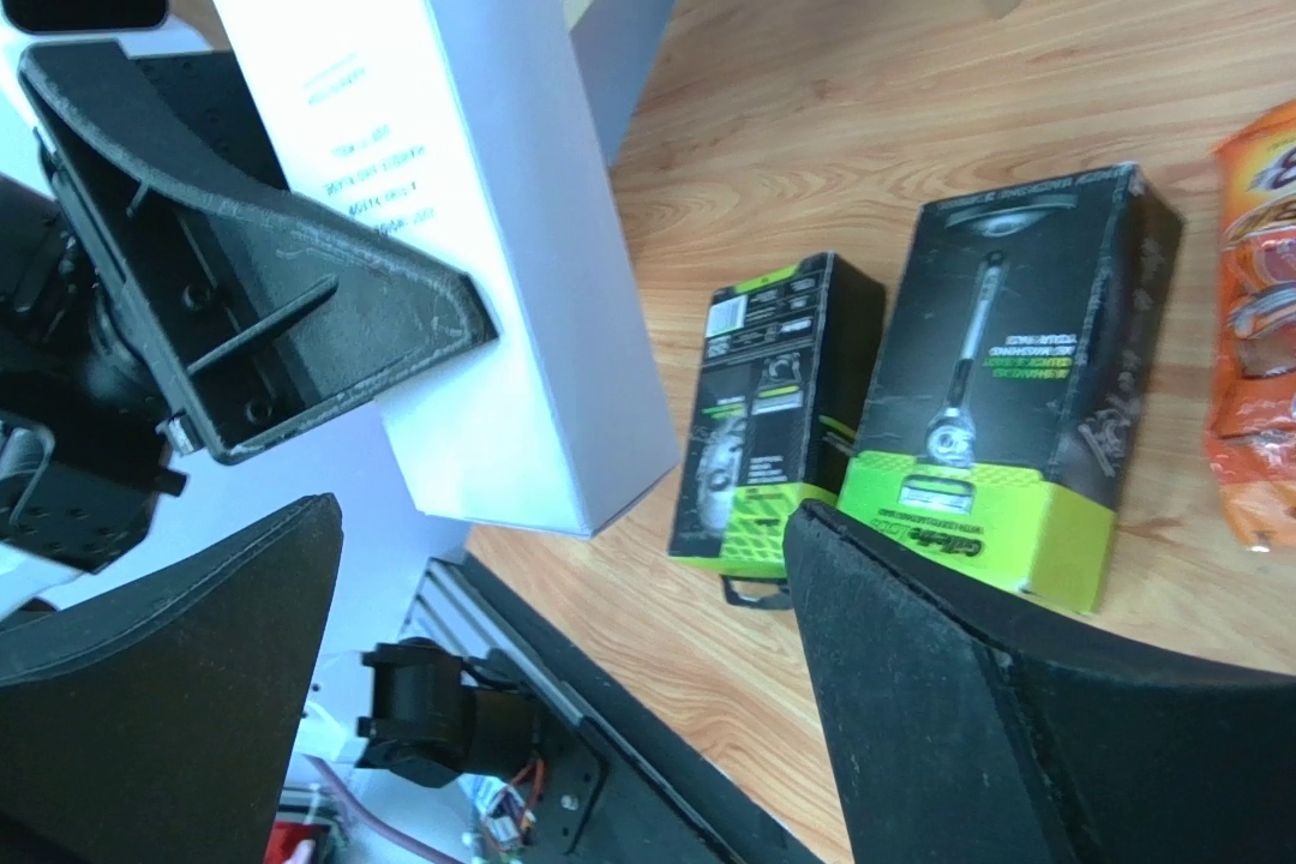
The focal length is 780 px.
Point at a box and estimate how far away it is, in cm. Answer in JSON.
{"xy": [1020, 340], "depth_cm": 32.7}
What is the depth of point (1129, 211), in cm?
31.2
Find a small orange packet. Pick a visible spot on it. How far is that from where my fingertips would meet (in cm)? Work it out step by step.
Where the fingertips would meet: at (557, 518), depth ≈ 14.9 cm
Small orange packet: at (1271, 424), depth ≈ 27.1 cm
Forward = object depth - fingertip depth = 27.1 - 14.9 = 12.2 cm
Right of the fingertips ≈ 25.2 cm
Down from the fingertips ≈ -1.9 cm
Straight-line distance = √(forward² + right² + down²) = √(12.2² + 25.2² + (-1.9)²) = 28.1 cm
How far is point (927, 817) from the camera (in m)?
0.091
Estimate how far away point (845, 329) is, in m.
0.435
